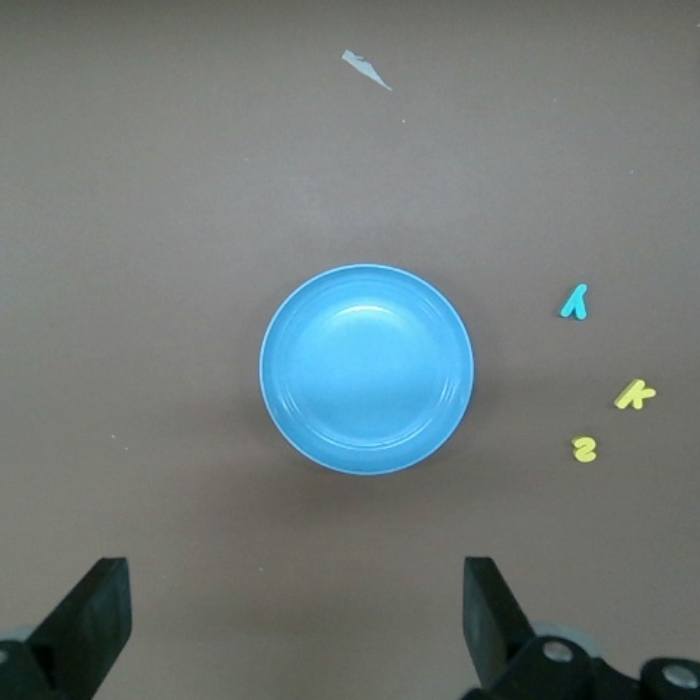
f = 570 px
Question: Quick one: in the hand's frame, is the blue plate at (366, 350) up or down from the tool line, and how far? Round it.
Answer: 3 cm up

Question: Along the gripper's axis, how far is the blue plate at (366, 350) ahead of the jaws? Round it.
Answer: roughly 38 cm

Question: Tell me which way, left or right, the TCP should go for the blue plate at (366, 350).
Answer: right

